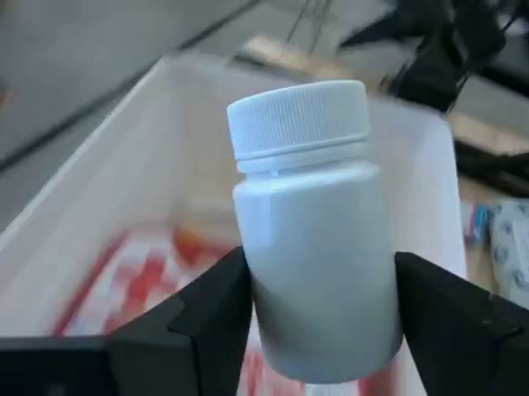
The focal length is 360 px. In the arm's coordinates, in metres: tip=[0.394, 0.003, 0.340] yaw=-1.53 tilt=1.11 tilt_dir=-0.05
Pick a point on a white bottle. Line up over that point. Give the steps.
White bottle: pixel (310, 220)
Going straight down, the gripper lands at: (323, 263)
Offset right in the picture ≈ -0.010 m
Offset up in the picture ≈ -0.008 m, ignoring height (the point only appears above the landing spot because of the viewpoint)
Picture right, in the arm's axes = (cos(yaw), sin(yaw)) = (cos(-1.53), sin(-1.53)) = (0.041, -0.999)
Picture up, in the arm's axes = (-sin(yaw), cos(yaw)) = (0.999, 0.041)
Move = offset right · picture right + offset up · picture up = -0.010 · (0.041, -0.999) + (-0.008) · (0.999, 0.041) = (-0.008, 0.010) m
Goal = tip + move = (0.394, 0.003) + (-0.008, 0.010) = (0.386, 0.013) m
Length of the move = √((-0.008)² + 0.010²) = 0.013 m
Lined up already (within 0.02 m)? 0.013 < 0.02, so yes
